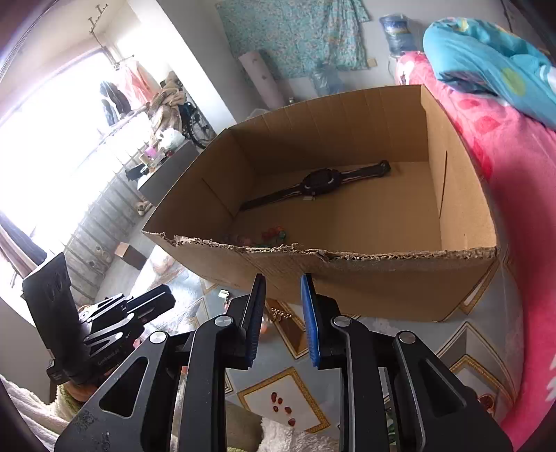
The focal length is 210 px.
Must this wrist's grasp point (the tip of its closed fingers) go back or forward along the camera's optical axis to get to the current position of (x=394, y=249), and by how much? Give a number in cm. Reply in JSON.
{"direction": "forward", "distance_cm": 5.0}

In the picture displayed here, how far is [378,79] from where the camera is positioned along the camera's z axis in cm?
154.6

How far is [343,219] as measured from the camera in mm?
229

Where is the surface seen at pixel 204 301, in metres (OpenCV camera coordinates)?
(-0.099, 0.091, 0.242)

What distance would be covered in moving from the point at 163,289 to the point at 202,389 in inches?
6.08

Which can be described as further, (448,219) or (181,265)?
(181,265)

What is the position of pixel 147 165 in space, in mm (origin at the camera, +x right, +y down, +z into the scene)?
(-1098, -506, 1411)

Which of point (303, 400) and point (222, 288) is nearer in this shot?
point (303, 400)

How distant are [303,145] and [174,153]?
1446 mm

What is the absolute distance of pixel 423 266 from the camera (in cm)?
7.2

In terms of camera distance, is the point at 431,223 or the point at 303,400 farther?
the point at 431,223

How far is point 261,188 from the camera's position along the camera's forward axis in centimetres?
33.0

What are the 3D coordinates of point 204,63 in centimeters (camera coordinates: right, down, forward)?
(-67.6, -140.3, 131.8)

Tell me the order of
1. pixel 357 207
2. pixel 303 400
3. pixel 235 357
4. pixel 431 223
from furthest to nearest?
pixel 357 207 → pixel 431 223 → pixel 303 400 → pixel 235 357

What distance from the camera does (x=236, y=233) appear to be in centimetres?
28.7

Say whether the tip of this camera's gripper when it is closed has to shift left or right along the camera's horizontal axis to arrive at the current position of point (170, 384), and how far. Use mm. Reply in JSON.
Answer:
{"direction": "left", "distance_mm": 40}

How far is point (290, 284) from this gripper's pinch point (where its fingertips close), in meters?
0.007

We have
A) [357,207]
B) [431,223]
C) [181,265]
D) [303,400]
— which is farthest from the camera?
[181,265]

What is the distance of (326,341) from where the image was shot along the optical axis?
0.071 meters

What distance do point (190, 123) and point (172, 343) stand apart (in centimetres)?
231.5

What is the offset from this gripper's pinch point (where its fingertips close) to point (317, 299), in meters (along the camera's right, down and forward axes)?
(0.014, -0.004, -0.037)

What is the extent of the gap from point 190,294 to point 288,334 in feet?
0.511

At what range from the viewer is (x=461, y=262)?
2.43 inches

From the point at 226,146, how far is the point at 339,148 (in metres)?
0.159

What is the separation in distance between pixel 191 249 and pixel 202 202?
0.401 feet

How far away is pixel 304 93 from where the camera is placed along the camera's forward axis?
73.12 inches

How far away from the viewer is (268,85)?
1.691 metres
